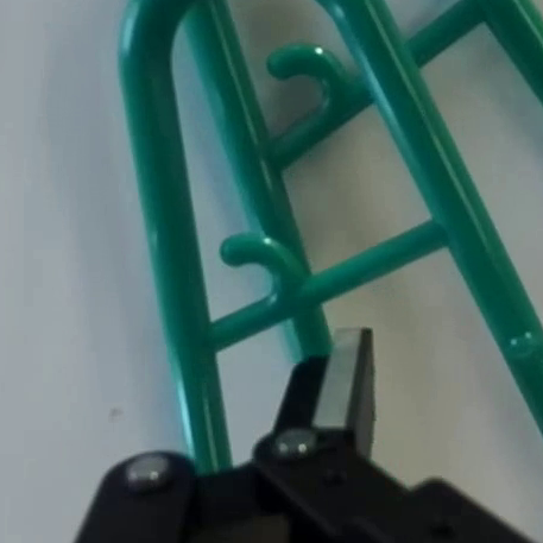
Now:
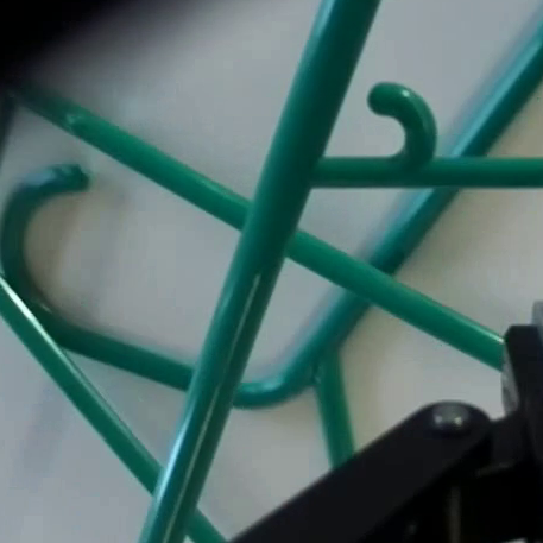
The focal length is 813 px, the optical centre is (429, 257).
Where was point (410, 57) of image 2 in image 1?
[45, 238]
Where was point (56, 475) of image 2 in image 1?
out of view
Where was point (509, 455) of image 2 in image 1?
on the gripper
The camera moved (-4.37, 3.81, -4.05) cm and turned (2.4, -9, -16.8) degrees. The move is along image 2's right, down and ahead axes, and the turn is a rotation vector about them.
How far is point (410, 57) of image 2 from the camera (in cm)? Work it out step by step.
Match in image 1: (45, 238)
Lens distortion: small
Without the rotation = (45, 238) rotated by (-2.4, 9, 16.8) degrees = (206, 186)
Parallax in x = 206 − 410 = -204 px
Pixels from centre = 206 − 429 = -223 px
Depth = (focal length × move right − pixels from centre × move ahead) ÷ parallax = (813 × (-4.37) − (-223) × (-4.05)) ÷ (-204) = (-3552.81 − 903.15) ÷ (-204) = -4455.96 ÷ (-204) = 21.8 cm
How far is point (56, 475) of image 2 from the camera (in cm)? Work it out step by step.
Match in image 1: out of view, so can't triangulate
Depth ≈ 27.8 cm
